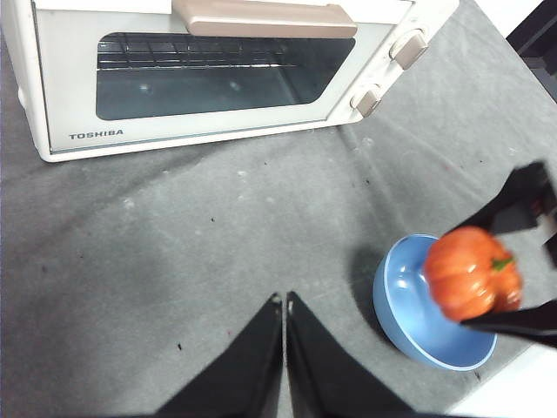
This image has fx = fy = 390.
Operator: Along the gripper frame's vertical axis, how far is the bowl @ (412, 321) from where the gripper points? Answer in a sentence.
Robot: The up/down offset of the bowl @ (412, 321) from the tool axis, in the end effector's frame, is 19.5 cm down.
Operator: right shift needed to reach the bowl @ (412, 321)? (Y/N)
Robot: Y
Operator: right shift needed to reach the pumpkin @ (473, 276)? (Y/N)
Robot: Y
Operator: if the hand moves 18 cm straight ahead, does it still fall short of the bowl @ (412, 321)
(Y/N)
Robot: Y
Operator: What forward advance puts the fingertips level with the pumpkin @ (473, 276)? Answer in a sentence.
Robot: Along the gripper's pointing direction, the pumpkin @ (473, 276) lies ahead of the fingertips by 16.2 cm.
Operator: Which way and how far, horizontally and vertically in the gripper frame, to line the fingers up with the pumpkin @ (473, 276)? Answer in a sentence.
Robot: In the tool frame, pointing the fingers straight at the pumpkin @ (473, 276) calls for a shift of 14.3 cm right and 8.4 cm down.
